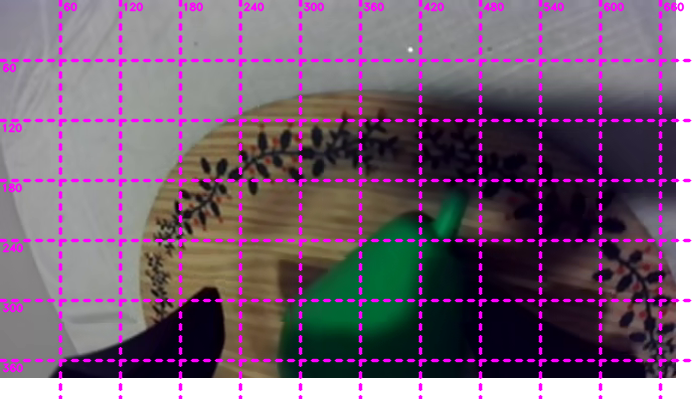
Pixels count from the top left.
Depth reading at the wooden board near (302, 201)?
6.5 inches
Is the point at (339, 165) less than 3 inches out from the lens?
No
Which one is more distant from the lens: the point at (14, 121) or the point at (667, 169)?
The point at (14, 121)
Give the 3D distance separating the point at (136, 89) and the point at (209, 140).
3.2 inches
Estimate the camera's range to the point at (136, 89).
8.1 inches
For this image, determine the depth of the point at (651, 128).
4.1 inches
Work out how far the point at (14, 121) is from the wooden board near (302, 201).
15.3 inches
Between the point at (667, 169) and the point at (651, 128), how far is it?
0.7 inches
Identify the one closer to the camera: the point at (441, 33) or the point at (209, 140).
The point at (441, 33)
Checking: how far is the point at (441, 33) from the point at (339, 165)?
2.5 inches
